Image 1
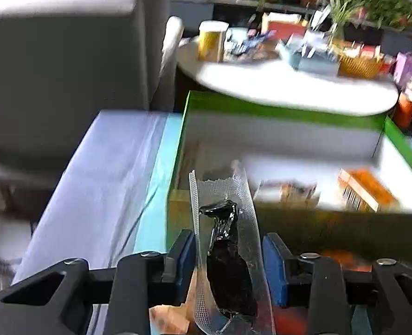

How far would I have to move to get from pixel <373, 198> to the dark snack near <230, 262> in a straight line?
9.8in
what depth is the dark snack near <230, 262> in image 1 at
5.3in
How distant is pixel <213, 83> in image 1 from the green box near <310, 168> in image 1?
21.1in
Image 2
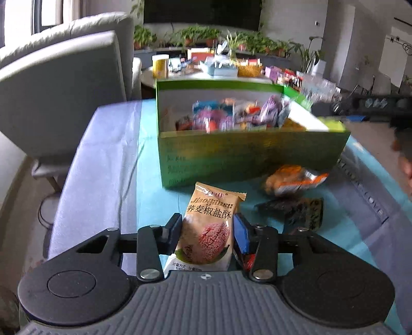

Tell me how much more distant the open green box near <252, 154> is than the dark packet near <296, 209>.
1.8in
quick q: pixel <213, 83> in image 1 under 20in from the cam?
no
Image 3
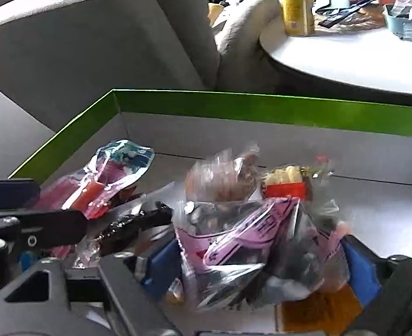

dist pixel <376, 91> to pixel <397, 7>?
14.1in
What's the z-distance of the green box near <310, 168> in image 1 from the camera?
17.1in
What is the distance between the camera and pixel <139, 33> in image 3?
19.2in
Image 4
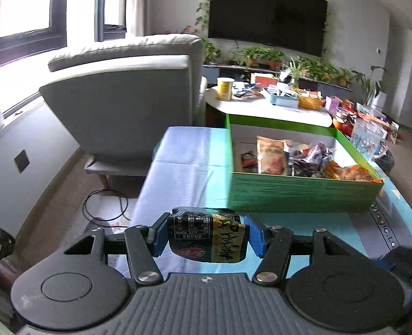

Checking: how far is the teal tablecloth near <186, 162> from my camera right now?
15.0in
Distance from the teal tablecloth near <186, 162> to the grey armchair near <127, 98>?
14.3in
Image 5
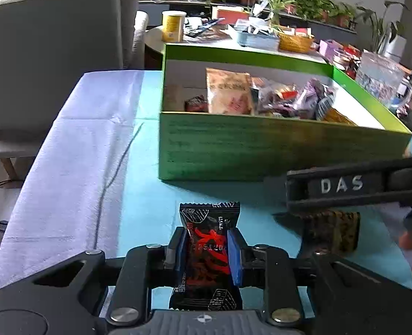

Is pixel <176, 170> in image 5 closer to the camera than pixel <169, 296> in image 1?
no
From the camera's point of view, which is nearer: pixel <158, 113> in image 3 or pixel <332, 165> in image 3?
pixel <332, 165> in image 3
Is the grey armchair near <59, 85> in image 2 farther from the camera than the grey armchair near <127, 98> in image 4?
no
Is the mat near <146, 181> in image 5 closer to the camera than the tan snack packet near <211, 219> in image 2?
no
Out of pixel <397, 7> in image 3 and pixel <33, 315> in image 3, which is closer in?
pixel <33, 315> in image 3
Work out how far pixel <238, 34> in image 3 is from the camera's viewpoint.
29.7in
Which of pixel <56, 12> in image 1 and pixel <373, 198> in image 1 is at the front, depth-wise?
pixel <373, 198> in image 1
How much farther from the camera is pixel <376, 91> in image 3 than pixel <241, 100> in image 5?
10.2in
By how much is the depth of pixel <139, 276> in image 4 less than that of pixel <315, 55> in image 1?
37.7in
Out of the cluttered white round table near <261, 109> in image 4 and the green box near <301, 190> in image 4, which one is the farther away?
the cluttered white round table
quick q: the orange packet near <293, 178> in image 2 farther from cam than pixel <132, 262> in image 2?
yes
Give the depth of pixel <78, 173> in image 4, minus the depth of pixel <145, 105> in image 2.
29.2in
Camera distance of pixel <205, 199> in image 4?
12.0in
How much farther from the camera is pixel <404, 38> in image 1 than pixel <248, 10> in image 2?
17.0in
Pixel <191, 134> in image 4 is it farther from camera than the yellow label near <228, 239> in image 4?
yes
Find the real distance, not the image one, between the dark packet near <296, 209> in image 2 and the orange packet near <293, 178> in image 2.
1.4in
